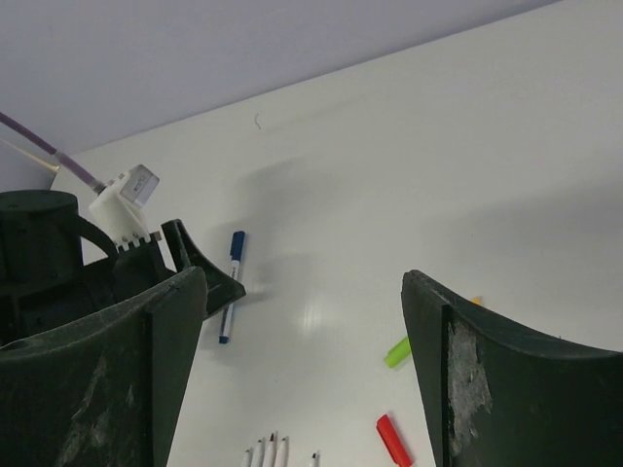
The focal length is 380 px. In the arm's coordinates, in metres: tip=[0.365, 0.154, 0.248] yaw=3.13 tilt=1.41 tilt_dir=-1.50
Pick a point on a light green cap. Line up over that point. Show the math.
Light green cap: pixel (401, 350)
Going straight down, the gripper lands at: (427, 369)
Gap right in the image ≈ -0.019 m
Gap up in the image ≈ 0.017 m
Image right, in the arm's axes = (cos(yaw), sin(yaw)) = (cos(3.13), sin(3.13)) = (-1.000, 0.012)
Image up, in the arm's axes = (-sin(yaw), cos(yaw)) = (-0.012, -1.000)
Move = gap right × image right + gap up × image up = -0.019 × (-1.000, 0.012) + 0.017 × (-0.012, -1.000) = (0.019, -0.017) m
Target = tip + move = (0.365, 0.154) + (0.019, -0.017) = (0.384, 0.137) m
Length of the move = √(0.019² + (-0.017)²) = 0.025 m
Lined up already (within 0.02 m)? 0.025 ≥ 0.02, so no
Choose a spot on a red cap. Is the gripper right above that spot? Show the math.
Red cap: pixel (385, 428)
Going straight down, the gripper lands at: (427, 369)
Gap right in the image ≈ -0.038 m
Gap up in the image ≈ -0.046 m
Image right, in the arm's axes = (cos(yaw), sin(yaw)) = (cos(3.13), sin(3.13)) = (-1.000, 0.012)
Image up, in the arm's axes = (-sin(yaw), cos(yaw)) = (-0.012, -1.000)
Move = gap right × image right + gap up × image up = -0.038 × (-1.000, 0.012) + (-0.046) × (-0.012, -1.000) = (0.039, 0.046) m
Target = tip + move = (0.365, 0.154) + (0.039, 0.046) = (0.404, 0.200) m
Length of the move = √(0.039² + 0.046²) = 0.060 m
Lined up (within 0.02 m)? 0.060 ≥ 0.02, so no
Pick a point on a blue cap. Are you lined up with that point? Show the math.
Blue cap: pixel (238, 235)
Going straight down, the gripper lands at: (427, 369)
Gap right in the image ≈ -0.210 m
Gap up in the image ≈ 0.173 m
Image right, in the arm's axes = (cos(yaw), sin(yaw)) = (cos(3.13), sin(3.13)) = (-1.000, 0.012)
Image up, in the arm's axes = (-sin(yaw), cos(yaw)) = (-0.012, -1.000)
Move = gap right × image right + gap up × image up = -0.210 × (-1.000, 0.012) + 0.173 × (-0.012, -1.000) = (0.208, -0.176) m
Target = tip + move = (0.365, 0.154) + (0.208, -0.176) = (0.573, -0.022) m
Length of the move = √(0.208² + (-0.176)²) = 0.272 m
Lined up (within 0.02 m)? 0.272 ≥ 0.02, so no
